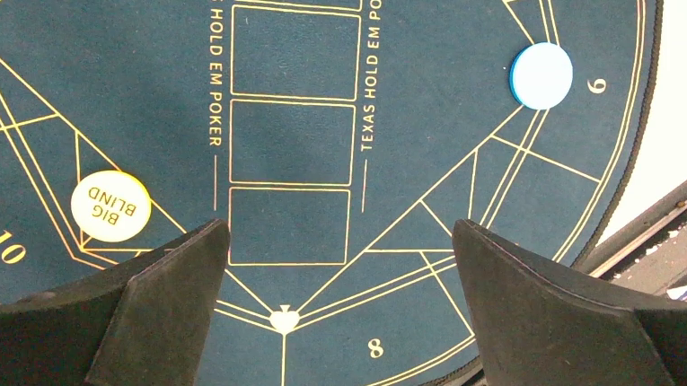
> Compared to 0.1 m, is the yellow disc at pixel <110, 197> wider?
No
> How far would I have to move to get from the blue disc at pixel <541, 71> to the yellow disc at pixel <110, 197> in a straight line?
0.327 m
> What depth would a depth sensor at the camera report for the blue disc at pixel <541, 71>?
0.293 m
